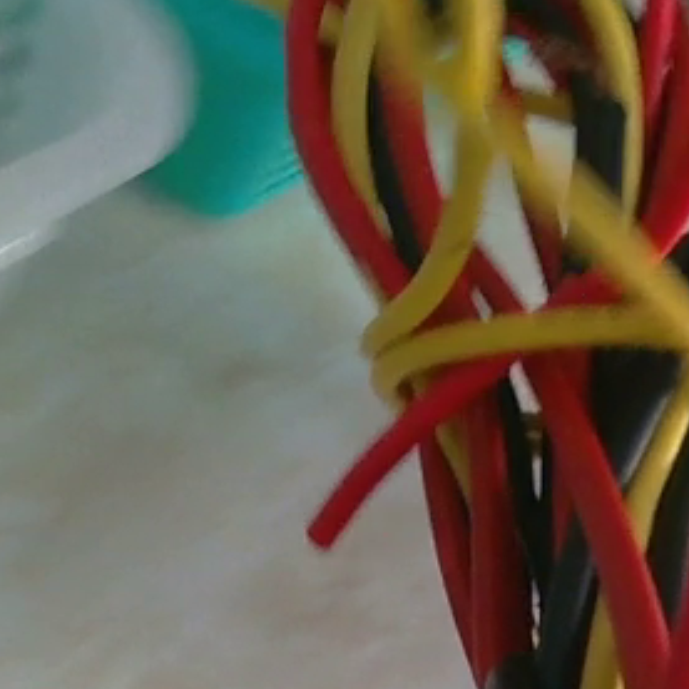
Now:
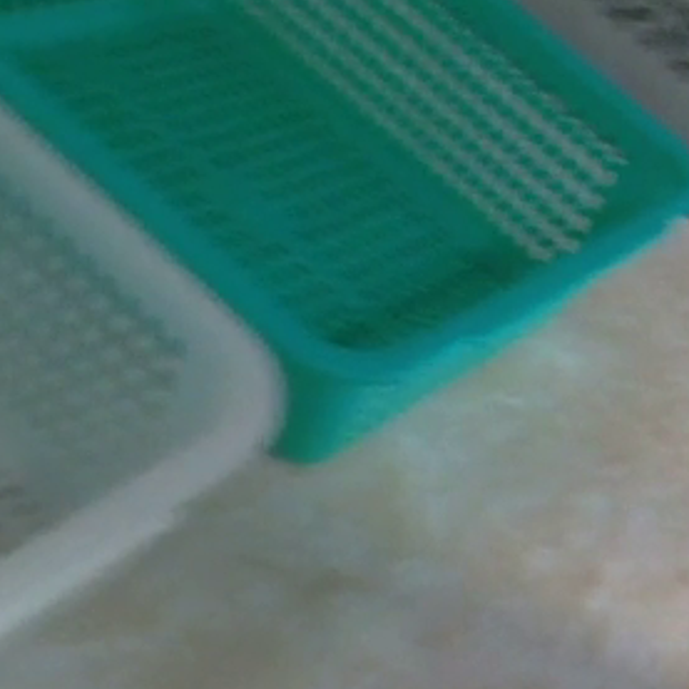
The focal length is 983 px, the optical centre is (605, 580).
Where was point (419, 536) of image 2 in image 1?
[352, 318]
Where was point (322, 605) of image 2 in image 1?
[237, 394]
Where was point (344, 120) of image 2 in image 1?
out of view
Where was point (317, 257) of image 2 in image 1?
out of view
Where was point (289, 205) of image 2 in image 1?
out of view
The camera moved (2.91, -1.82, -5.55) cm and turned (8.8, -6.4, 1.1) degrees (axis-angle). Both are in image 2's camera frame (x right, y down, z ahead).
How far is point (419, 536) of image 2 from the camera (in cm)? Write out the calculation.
Same point in image 1: (352, 318)
Lens distortion: small
Without the rotation = (352, 318) rotated by (-8.8, 6.4, -1.1) degrees = (468, 482)
Shift in y = 482 - 536 = -54 px
Pixels from centre = 482 - 580 = -98 px
Depth = (focal length * move down - pixels from centre * move ahead) / shift = (983 * (-1.82) - (-98) * (-5.55)) / (-54) = (-1789.06 - 543.9) / (-54) = -2332.96 / (-54) = 43.2 cm
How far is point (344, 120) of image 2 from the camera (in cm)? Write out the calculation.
Same point in image 1: out of view, so can't triangulate
Depth by eye ≈ 54.4 cm
